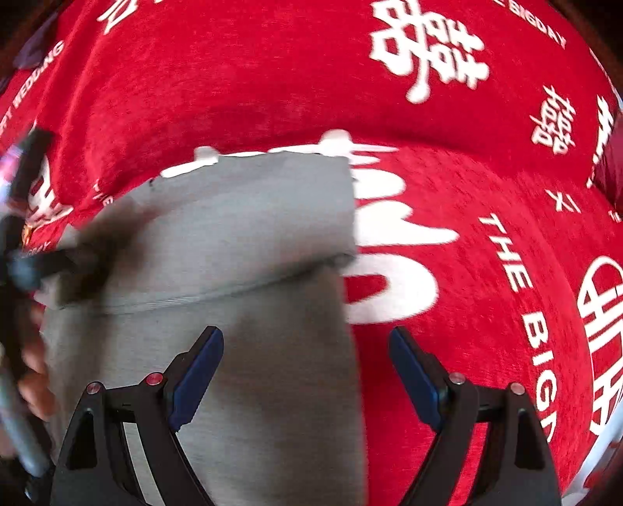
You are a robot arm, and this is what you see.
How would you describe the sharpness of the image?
Slightly soft and blurry
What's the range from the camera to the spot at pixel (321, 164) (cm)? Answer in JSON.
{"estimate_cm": 25.8}
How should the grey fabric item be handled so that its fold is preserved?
Grasp it gently at the folded edge and move it slowly without dragging the layers apart.
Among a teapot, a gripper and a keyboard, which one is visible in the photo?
Gripper
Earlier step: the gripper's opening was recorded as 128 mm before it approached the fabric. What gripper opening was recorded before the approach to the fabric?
128 mm
